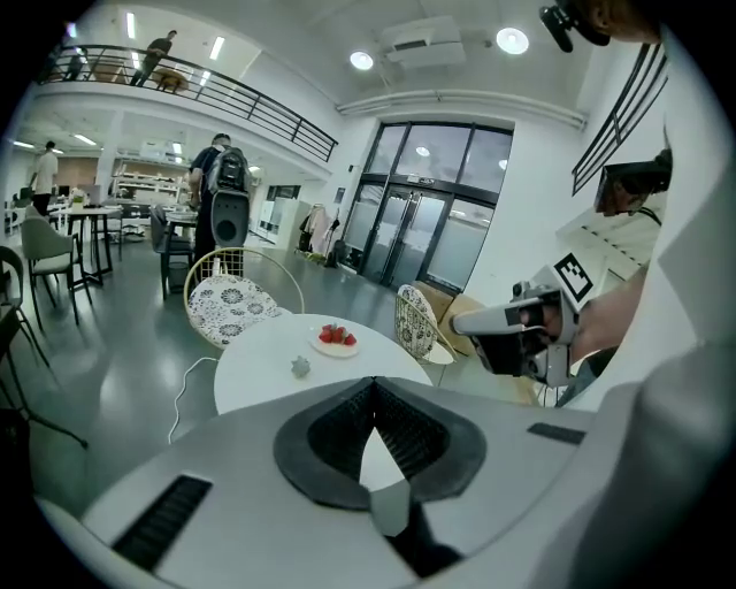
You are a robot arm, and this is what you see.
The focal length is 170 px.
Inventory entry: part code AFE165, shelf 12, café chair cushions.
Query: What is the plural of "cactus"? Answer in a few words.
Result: Cacti or cactuses
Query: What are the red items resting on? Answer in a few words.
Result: A white plate
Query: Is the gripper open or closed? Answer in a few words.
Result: Closed at the tips
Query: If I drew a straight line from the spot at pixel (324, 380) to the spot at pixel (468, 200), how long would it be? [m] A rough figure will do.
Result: 4.2 meters.
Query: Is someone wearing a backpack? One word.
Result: Yes
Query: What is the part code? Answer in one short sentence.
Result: The part code is AFE165.
